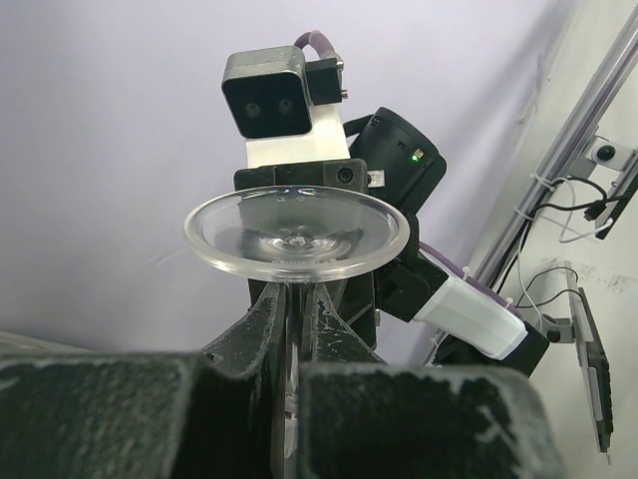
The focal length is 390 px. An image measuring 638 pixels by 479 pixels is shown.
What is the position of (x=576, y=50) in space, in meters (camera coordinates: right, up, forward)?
(0.435, 0.322, 0.648)

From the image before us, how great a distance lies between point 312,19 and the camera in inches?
22.20

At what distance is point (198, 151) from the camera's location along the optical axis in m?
0.603

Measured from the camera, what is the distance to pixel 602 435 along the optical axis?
1.809ft

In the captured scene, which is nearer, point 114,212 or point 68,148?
point 68,148

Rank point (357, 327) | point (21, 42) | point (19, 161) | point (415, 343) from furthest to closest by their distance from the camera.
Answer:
point (415, 343)
point (19, 161)
point (21, 42)
point (357, 327)

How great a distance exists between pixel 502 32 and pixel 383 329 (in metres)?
0.558

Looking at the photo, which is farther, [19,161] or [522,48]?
[522,48]

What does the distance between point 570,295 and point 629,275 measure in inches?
8.46

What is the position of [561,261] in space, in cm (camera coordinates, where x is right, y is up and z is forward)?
(53.2, -4.3, 84.3)

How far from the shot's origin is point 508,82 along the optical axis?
65.0 centimetres

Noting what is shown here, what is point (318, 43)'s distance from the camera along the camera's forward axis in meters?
0.206

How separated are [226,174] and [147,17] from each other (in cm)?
23.7

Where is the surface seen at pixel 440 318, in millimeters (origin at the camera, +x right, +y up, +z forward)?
(118, -74, 376)

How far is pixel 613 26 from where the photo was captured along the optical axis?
0.640m

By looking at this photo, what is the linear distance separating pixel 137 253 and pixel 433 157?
1.822ft

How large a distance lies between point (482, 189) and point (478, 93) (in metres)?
0.170

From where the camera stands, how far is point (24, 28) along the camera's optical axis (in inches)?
20.42

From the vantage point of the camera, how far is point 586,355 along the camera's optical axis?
0.564 metres

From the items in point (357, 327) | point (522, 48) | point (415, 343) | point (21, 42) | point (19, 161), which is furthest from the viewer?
point (415, 343)

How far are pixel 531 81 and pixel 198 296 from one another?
691 mm

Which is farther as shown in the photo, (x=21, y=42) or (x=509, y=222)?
(x=509, y=222)

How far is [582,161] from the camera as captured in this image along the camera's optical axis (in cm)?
59.7
